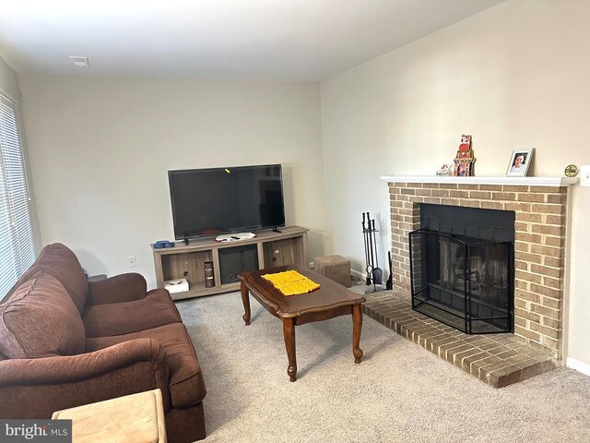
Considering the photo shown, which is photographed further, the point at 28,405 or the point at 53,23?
the point at 53,23

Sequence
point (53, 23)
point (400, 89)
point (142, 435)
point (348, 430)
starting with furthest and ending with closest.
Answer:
point (400, 89) → point (53, 23) → point (348, 430) → point (142, 435)

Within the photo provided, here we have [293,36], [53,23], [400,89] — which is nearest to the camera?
[53,23]

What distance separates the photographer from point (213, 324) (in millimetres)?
3854

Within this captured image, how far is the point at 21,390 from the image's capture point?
176 cm

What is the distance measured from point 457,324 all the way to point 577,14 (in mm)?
2193

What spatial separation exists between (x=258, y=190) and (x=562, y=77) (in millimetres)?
3225

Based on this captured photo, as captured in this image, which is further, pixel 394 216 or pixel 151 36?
pixel 394 216

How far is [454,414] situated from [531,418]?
0.38 metres

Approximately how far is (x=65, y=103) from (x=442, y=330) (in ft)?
13.9

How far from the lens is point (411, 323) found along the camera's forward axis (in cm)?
338

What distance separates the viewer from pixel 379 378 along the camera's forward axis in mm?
2729

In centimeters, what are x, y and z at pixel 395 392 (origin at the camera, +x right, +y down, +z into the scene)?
(61, 103, 256)

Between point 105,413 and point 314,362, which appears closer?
point 105,413

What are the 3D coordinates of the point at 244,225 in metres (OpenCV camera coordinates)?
(-0.59, 0.05, 5.00)

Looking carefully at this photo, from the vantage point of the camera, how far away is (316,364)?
9.75 ft

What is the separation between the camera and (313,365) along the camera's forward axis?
9.73ft

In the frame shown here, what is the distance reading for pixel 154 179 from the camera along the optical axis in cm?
482

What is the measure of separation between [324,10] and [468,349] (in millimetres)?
2485

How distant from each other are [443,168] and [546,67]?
42.0 inches

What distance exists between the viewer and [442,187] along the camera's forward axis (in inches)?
137

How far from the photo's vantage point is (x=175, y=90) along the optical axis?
4809mm

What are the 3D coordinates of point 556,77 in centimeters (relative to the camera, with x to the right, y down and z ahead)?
(162, -89, 263)
